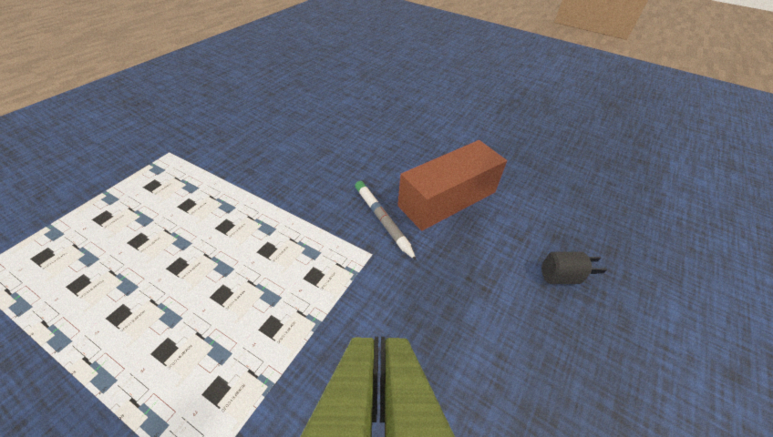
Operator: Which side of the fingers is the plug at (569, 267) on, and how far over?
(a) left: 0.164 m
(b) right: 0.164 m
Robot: (b)
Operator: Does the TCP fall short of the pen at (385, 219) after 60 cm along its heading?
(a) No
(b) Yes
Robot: (a)
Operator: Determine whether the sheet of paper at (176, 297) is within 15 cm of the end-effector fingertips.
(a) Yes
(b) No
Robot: (b)
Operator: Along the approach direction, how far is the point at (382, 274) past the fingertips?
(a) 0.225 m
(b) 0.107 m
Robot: (a)
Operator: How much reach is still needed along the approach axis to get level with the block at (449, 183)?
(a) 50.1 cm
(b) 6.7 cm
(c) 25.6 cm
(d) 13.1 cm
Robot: (c)
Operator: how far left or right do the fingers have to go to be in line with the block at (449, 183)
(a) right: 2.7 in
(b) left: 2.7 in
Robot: (a)
